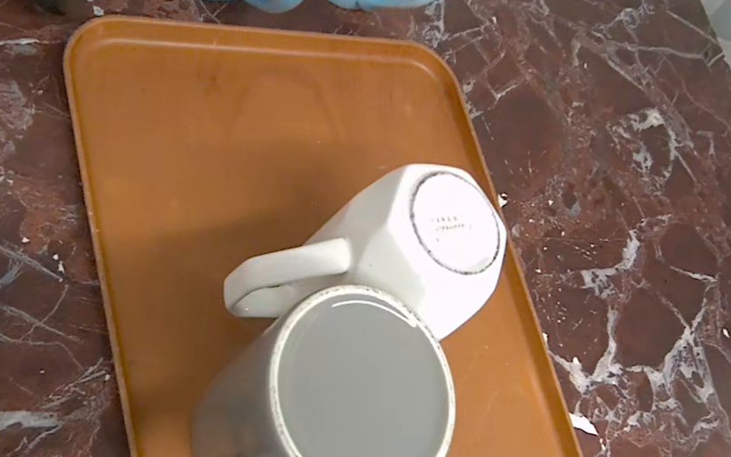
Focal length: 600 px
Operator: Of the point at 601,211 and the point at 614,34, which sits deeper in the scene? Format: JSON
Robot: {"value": "point at 614,34"}
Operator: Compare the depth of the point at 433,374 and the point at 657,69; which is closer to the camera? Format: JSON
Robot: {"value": "point at 433,374"}
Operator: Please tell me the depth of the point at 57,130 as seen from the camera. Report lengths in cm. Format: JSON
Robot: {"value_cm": 31.6}
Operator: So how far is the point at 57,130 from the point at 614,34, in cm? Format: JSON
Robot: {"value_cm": 51.9}
